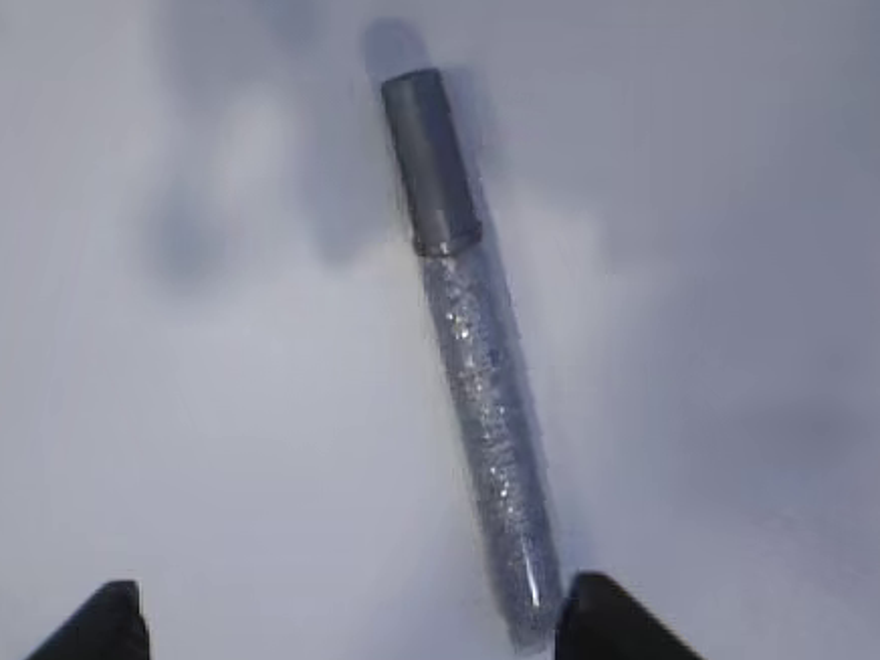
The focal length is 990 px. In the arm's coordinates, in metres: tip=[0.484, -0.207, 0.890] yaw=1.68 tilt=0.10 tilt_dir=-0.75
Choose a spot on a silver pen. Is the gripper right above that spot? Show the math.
Silver pen: pixel (475, 338)
Where the gripper would land: (374, 303)
Error right in the image ≈ 0.021 m
Error up in the image ≈ -0.002 m
Image right, in the arm's axes = (cos(yaw), sin(yaw)) = (cos(1.68), sin(1.68)) = (-0.109, 0.994)
Image up, in the arm's axes = (-sin(yaw), cos(yaw)) = (-0.994, -0.109)
Move = error right × image right + error up × image up = 0.021 × (-0.109, 0.994) + (-0.002) × (-0.994, -0.109) = (0.000, 0.021) m
Target = tip + move = (0.484, -0.207) + (0.000, 0.021) = (0.484, -0.186) m
Length of the move = √(0.000² + 0.021²) = 0.021 m
Lined up (within 0.02 m)? 0.021 ≥ 0.02, so no
